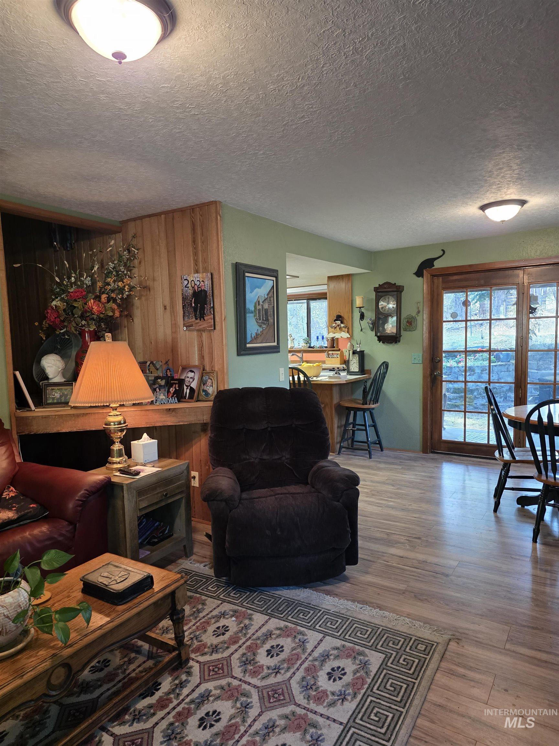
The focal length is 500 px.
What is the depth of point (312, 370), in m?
6.158
